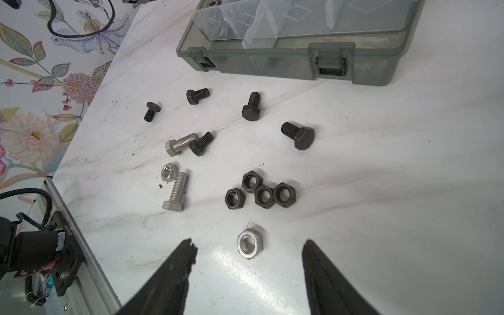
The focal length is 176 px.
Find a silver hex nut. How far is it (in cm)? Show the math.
Position in the image: (249, 243)
Edges: (239, 252), (260, 233)
Size in the image = sqrt((260 - 239)^2 + (252 - 233)^2) = 28 px
Actual size ≈ 2.8 cm
Depth = focal length * actual size / size in the image = 176 * 2.8 / 28 = 17.6 cm
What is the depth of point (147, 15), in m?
0.552
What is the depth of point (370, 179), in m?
0.154
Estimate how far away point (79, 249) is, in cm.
33.6
